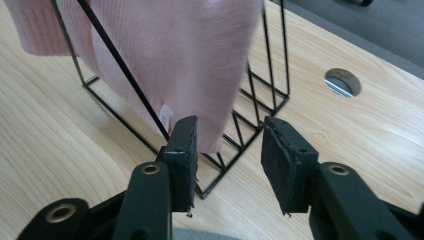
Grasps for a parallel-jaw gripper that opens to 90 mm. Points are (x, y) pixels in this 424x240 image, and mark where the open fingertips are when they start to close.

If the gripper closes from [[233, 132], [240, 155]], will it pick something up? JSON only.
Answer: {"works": false, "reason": "finger_hits_object"}

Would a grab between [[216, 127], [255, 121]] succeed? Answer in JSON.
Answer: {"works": true}

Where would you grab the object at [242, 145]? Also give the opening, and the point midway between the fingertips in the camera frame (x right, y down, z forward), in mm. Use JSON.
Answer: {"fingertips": [[218, 132], [247, 129]], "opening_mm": 33, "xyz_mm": [24, 12, 239]}

